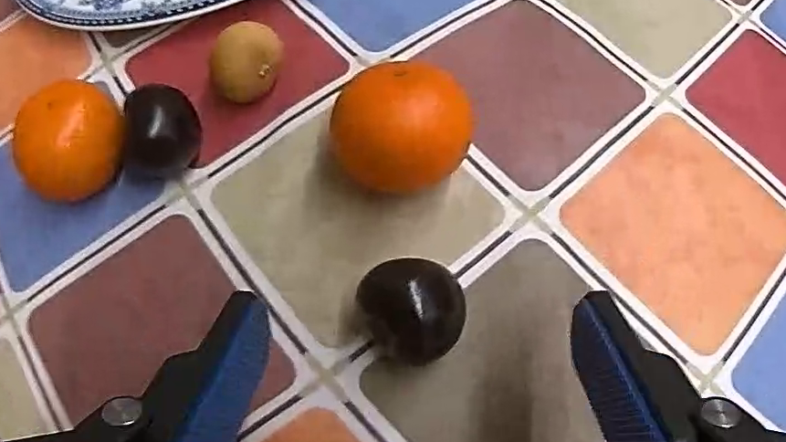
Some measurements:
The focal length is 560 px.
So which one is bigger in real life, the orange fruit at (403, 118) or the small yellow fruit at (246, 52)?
the orange fruit
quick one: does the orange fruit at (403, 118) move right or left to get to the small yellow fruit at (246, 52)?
left
